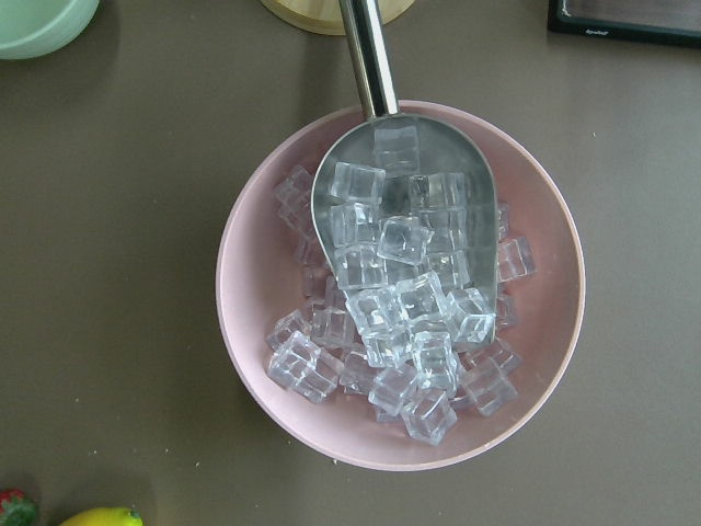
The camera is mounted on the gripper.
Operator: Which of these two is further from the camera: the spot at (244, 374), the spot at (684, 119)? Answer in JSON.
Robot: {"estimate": "spot at (684, 119)"}
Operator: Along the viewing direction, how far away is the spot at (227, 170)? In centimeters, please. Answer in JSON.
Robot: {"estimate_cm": 37.1}
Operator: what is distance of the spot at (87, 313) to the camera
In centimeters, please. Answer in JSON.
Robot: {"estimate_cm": 36.5}
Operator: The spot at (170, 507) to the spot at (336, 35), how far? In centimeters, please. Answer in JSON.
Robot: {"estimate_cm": 36.3}
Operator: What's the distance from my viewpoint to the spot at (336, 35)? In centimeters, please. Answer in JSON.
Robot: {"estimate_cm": 37.6}
